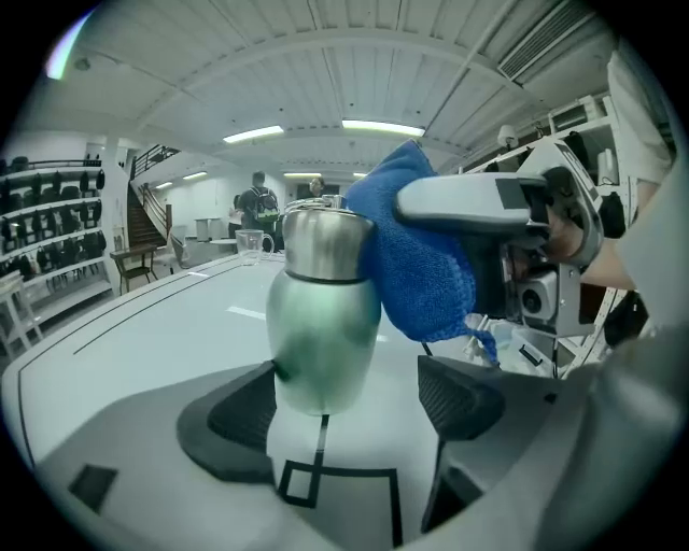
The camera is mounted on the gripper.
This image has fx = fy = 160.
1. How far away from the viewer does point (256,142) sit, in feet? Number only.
8.0
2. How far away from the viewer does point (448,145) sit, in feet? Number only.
7.3
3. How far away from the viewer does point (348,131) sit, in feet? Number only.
7.8
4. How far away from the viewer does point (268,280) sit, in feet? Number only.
1.1
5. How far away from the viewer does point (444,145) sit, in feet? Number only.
7.4
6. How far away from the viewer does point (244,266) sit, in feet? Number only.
1.4
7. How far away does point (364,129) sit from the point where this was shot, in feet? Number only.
7.6
